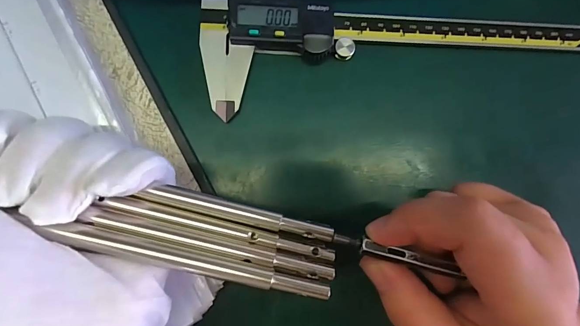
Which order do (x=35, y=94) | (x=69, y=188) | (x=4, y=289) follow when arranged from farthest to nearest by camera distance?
(x=35, y=94), (x=69, y=188), (x=4, y=289)

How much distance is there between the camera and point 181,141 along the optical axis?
198mm

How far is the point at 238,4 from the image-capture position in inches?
7.69

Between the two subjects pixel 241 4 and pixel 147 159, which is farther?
pixel 241 4

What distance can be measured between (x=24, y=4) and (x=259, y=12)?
0.374ft

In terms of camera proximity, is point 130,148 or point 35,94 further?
point 35,94

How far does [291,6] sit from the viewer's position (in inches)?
7.61

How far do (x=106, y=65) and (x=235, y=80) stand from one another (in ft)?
0.23

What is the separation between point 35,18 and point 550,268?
24.6cm

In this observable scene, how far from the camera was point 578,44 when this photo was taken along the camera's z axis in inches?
7.89

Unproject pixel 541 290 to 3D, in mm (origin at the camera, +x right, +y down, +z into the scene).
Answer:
(82, 41, 108)

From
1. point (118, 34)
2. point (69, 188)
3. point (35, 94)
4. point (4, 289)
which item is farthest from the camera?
point (118, 34)

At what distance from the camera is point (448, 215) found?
0.12 m

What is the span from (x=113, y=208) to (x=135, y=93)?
0.268 feet

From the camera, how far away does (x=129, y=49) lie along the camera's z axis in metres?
0.20

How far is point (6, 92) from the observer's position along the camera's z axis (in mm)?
179

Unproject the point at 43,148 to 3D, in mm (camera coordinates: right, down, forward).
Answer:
(-88, -5, 133)

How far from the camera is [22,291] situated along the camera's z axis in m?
0.11

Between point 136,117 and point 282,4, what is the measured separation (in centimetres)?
10.2

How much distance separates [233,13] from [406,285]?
16.4 centimetres

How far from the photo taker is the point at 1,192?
0.407 ft

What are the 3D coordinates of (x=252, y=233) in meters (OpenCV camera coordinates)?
(-0.015, 0.028, 0.142)

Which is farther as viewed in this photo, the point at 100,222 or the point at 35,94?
the point at 35,94
